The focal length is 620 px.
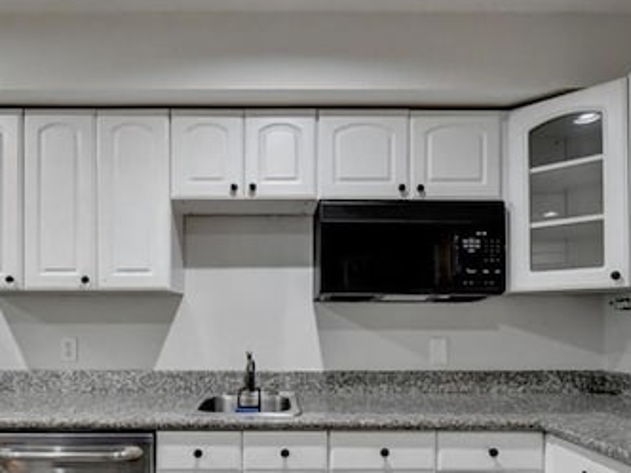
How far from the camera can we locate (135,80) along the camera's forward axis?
7.97ft

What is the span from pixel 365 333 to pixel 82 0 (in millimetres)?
1828

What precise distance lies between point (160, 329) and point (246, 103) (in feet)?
3.60

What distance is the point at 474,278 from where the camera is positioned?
8.49ft

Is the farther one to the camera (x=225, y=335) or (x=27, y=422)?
(x=225, y=335)

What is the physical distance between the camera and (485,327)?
2945 mm

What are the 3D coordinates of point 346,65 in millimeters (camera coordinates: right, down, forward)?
(111, -657, 2505)

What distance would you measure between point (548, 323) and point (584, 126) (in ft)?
3.08

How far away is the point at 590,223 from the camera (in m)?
2.51

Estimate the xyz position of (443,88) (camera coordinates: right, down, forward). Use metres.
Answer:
(0.49, -0.57, 2.53)

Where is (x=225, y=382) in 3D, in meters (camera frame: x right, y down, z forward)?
(-0.42, 0.68, 2.77)

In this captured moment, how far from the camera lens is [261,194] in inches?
101

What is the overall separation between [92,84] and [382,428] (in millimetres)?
1711

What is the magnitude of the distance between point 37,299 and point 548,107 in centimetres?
236

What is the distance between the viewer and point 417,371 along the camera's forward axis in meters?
2.87

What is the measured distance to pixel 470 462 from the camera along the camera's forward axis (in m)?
2.19

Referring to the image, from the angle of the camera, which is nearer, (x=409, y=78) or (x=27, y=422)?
(x=27, y=422)

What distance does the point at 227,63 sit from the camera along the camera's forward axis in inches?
97.2

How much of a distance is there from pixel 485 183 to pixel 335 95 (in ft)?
2.37

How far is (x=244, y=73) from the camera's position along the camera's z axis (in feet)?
8.12

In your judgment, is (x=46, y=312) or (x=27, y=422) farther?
(x=46, y=312)
